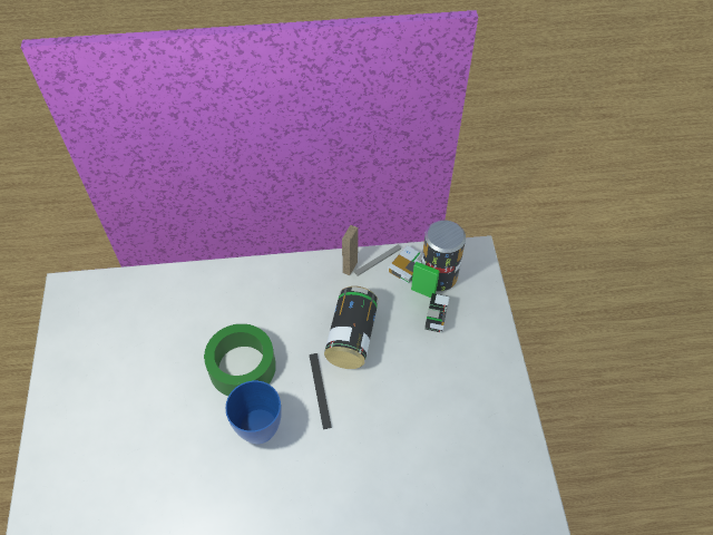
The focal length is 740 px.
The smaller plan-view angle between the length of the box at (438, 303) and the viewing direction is 13°.
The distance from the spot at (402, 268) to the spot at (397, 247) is 5.2 cm.
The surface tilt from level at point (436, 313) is 0°.
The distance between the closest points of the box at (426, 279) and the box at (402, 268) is 0.9 cm.
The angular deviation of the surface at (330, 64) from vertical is 0°.
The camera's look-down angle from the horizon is 55°.
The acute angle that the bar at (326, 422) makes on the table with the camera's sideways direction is 78°.
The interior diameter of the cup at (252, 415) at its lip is 7.6 cm.
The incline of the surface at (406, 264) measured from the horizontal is 0°.
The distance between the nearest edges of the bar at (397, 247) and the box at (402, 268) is 0.8 cm.
